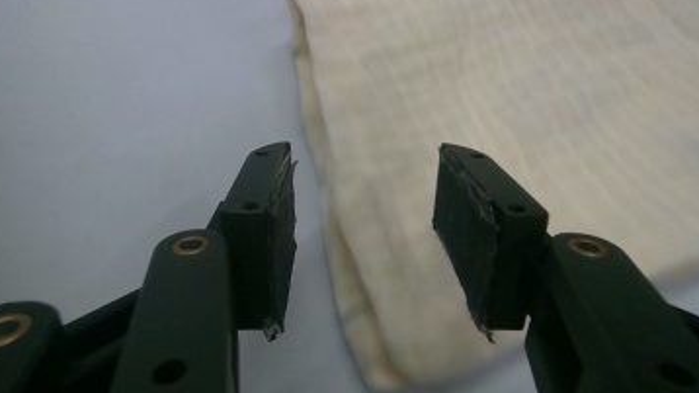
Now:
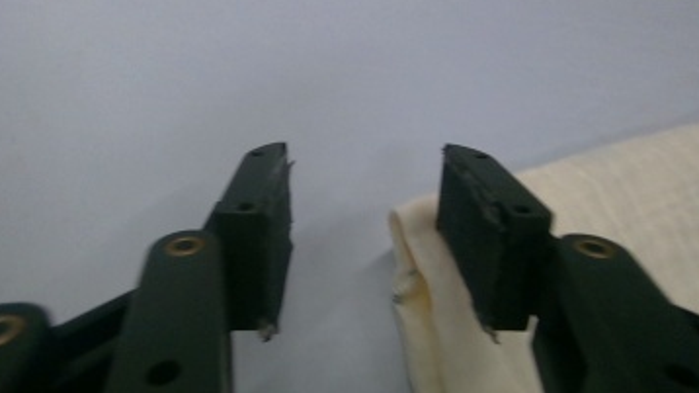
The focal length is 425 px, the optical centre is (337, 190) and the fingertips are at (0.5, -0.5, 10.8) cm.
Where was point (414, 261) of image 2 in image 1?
[295, 0]
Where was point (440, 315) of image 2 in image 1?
[313, 33]
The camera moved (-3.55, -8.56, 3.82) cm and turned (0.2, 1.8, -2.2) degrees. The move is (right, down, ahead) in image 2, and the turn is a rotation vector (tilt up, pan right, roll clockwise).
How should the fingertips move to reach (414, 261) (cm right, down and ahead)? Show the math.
Match in image 1: (295, 0)
Lens distortion: small
Without the rotation = (295, 0) rotated by (-0.2, -1.8, 2.2) degrees = (289, -1)
Parallax in y = -1 − 261 = -262 px
Pixels from centre = -1 − 190 = -191 px
Depth = (focal length × move down − pixels from centre × move ahead) ÷ parallax = (425 × (-8.56) − (-191) × 3.82) ÷ (-262) = (-3638 − (-729.62)) ÷ (-262) = -2908.38 ÷ (-262) = 11.1 cm
Right of the camera = (x − centre x) × depth ÷ focal length = (414 − 337) × 11.1 ÷ 425 = 2.0 cm
Down from the camera = (y − centre y) × depth ÷ focal length = (261 − 190) × 11.1 ÷ 425 = 1.9 cm
From the fingertips = (right, down, depth) − fingertips = (2.0, 1.9, 11.1) − (0.5, -0.5, 10.8) = (1.5, 2.4, 0.3) cm
Between the fingers? no
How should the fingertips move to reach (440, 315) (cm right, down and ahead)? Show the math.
Match in image 1: (313, 33)
Lens distortion: small
Without the rotation = (313, 33) rotated by (-0.2, -1.8, 2.2) degrees = (306, 33)
Parallax in y = 33 − 315 = -282 px
Pixels from centre = 33 − 190 = -157 px
Depth = (focal length × move down − pixels from centre × move ahead) ÷ parallax = (425 × (-8.56) − (-157) × 3.82) ÷ (-282) = (-3638 − (-599.74)) ÷ (-282) = -3038.26 ÷ (-282) = 10.8 cm
Right of the camera = (x − centre x) × depth ÷ focal length = (440 − 337) × 10.8 ÷ 425 = 2.6 cm
Down from the camera = (y − centre y) × depth ÷ focal length = (315 − 190) × 10.8 ÷ 425 = 3.2 cm
From the fingertips = (right, down, depth) − fingertips = (2.6, 3.2, 10.8) − (0.5, -0.5, 10.8) = (2.1, 3.7, 0.0) cm
Between the fingers? no
